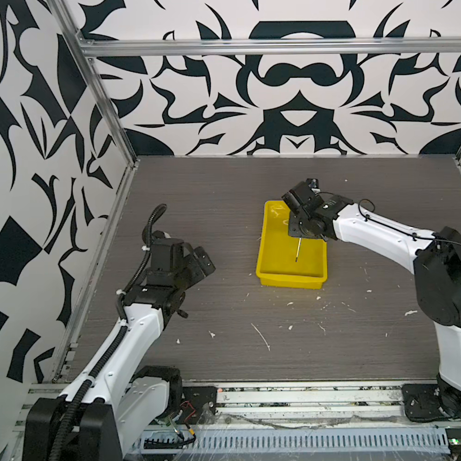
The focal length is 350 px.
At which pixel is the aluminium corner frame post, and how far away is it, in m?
(107, 107), 1.094 m
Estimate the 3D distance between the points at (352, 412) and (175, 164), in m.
0.94
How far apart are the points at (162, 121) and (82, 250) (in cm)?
46.8
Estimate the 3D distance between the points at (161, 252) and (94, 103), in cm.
66.4
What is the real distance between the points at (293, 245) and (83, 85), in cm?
75.8
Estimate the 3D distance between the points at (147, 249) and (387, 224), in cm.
44.0
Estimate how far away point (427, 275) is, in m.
0.51
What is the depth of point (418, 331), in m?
0.86
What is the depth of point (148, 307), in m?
0.58
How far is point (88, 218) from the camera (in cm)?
102.7
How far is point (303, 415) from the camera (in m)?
0.74
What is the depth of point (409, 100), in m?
1.12
